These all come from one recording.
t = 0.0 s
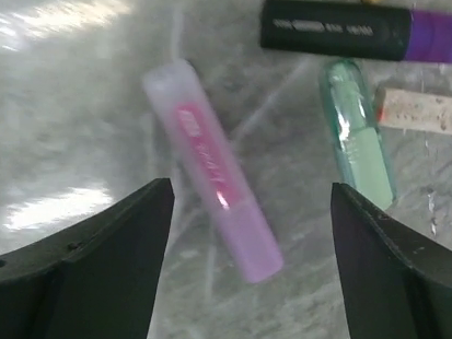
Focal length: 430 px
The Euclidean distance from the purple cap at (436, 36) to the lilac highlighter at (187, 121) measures 5.1 inches.
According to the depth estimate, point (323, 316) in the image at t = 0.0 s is 10.2 inches from the camera.
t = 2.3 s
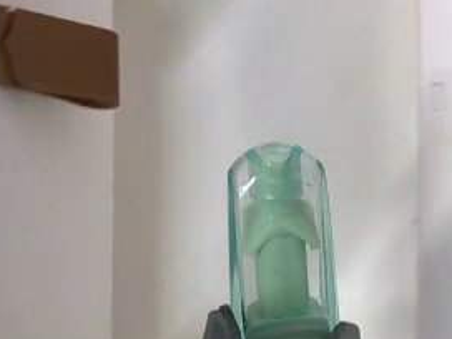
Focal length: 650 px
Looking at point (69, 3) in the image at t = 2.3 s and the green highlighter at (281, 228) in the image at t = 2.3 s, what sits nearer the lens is the green highlighter at (281, 228) in the image at t = 2.3 s.
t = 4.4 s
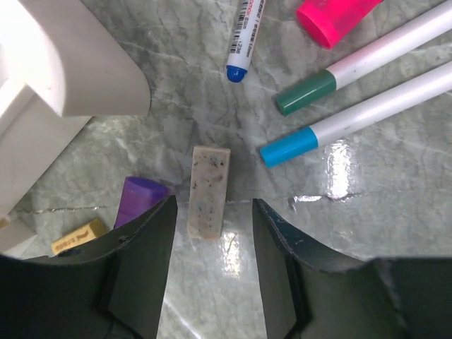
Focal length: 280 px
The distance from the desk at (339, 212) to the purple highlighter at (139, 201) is 4.6 inches.
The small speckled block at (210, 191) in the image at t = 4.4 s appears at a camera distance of 6.2 inches.
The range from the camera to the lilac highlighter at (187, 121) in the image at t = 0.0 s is 7.7 inches.
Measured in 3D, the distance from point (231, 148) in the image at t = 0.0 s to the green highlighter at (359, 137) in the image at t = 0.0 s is 2.6 inches.
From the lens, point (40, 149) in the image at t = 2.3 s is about 7.5 inches away.
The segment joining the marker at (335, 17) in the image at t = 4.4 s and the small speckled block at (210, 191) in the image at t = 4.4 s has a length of 4.2 inches.
